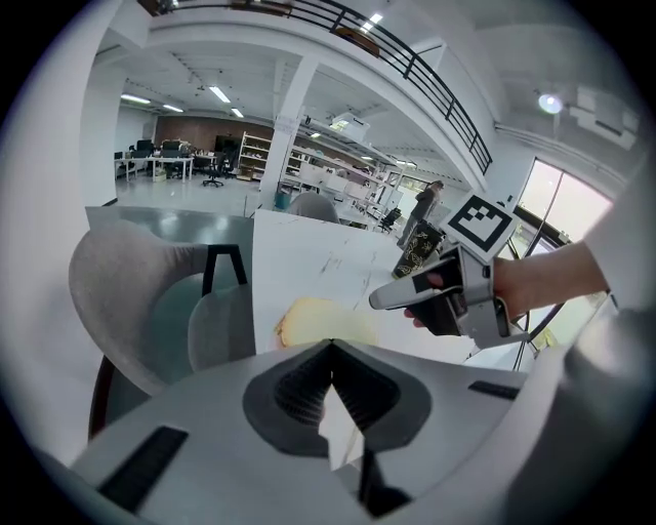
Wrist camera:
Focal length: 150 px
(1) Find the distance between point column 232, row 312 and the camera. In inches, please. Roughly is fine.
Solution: 19 inches
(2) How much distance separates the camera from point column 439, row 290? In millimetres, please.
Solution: 148 millimetres
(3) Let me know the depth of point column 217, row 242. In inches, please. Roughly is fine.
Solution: 57 inches
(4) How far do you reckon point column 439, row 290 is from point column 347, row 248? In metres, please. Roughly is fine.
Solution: 0.40 metres
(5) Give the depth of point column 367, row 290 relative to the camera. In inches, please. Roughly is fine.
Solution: 15 inches
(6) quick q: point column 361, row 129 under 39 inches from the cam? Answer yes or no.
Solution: no
